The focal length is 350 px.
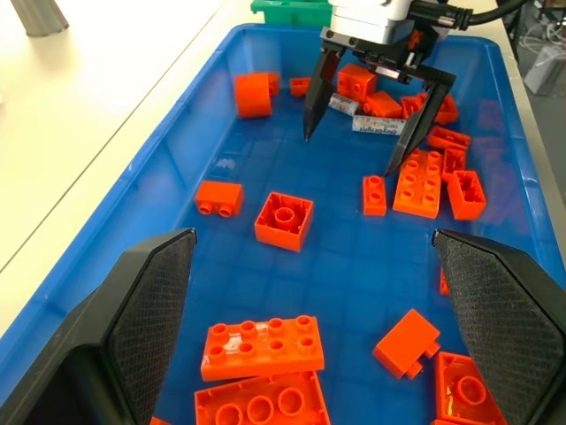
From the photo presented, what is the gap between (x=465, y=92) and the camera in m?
0.305

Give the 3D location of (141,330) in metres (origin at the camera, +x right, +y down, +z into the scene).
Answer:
(-0.026, 0.022, 0.065)

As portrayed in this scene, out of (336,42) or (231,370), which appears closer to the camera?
(231,370)

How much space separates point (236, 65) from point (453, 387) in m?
0.297

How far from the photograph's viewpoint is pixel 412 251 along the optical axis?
225 mm

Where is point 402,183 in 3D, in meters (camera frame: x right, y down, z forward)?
(0.086, -0.023, 0.250)

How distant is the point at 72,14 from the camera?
51.5 centimetres

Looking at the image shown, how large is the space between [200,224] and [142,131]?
135 millimetres

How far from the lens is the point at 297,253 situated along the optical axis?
22.9 centimetres

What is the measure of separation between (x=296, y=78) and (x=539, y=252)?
0.871ft

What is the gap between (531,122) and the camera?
1.013 feet

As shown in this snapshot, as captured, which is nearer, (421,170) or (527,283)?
(527,283)

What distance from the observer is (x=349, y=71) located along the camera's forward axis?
31.4cm

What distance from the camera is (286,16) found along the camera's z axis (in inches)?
12.62

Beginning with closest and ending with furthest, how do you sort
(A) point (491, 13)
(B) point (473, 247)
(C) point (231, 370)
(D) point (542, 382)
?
(D) point (542, 382) → (B) point (473, 247) → (C) point (231, 370) → (A) point (491, 13)

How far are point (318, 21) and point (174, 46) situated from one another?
0.687 ft

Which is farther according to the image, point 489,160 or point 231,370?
point 489,160

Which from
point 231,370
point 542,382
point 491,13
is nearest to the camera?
point 542,382

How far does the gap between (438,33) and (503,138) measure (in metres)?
0.080

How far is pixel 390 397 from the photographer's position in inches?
6.75

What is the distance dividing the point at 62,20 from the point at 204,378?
21.46 inches

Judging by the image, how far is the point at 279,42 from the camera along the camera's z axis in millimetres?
327

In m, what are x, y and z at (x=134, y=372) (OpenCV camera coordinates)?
(-0.027, 0.029, 0.063)
